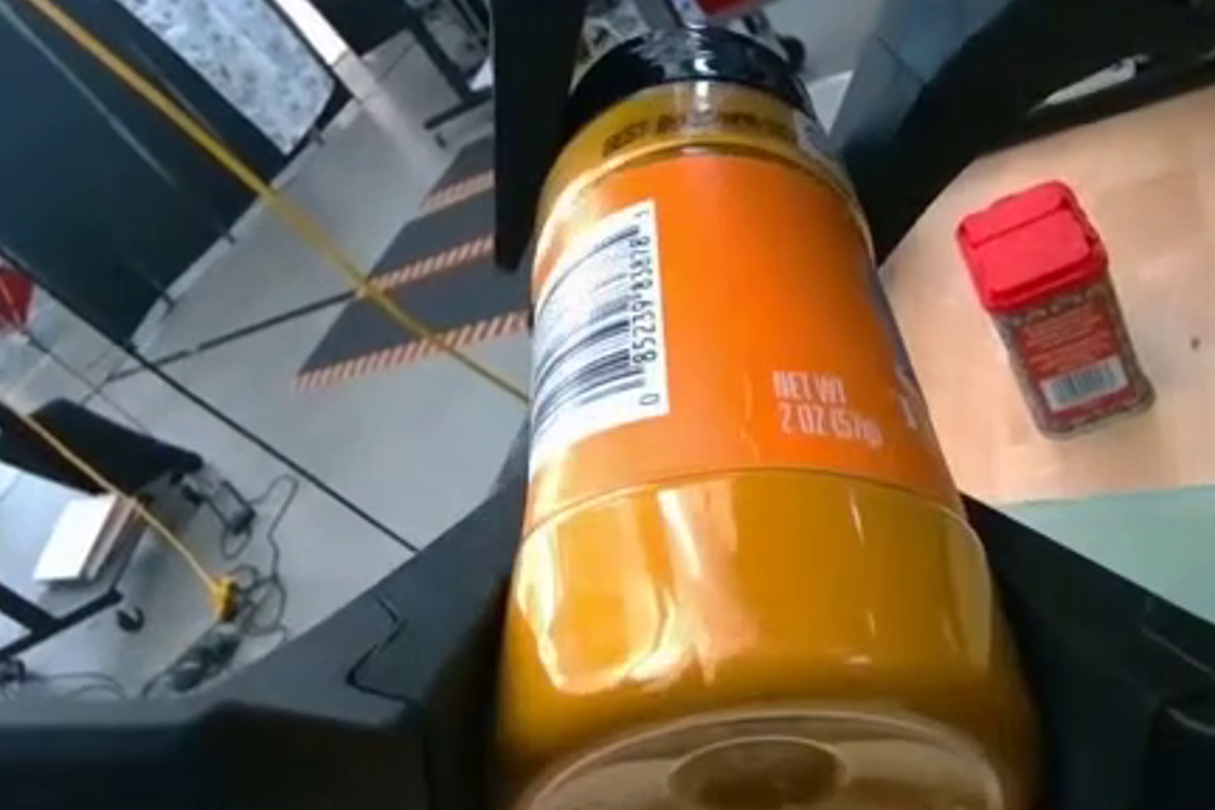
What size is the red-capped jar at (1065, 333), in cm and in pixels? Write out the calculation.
Physical span ≈ 9.9 cm
Edge pixels: (1010, 194), (1100, 419)
Span in pixels = √((1100 - 1010)² + (419 - 194)²) = 242 px
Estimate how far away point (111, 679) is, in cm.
240.9
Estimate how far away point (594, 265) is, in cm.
10.2
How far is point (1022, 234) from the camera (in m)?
0.360
